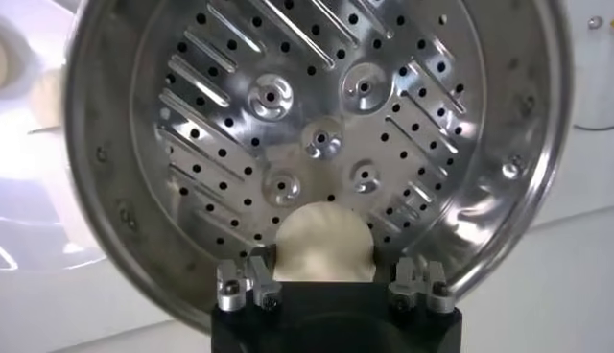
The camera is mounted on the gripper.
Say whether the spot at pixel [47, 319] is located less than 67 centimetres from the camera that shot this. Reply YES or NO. YES.
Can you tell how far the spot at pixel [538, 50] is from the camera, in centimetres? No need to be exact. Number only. 19
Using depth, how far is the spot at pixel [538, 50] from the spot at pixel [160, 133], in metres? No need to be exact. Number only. 0.26
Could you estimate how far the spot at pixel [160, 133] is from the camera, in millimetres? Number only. 234
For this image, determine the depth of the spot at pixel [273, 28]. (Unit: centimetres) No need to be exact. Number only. 22
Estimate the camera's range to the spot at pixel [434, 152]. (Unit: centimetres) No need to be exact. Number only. 27
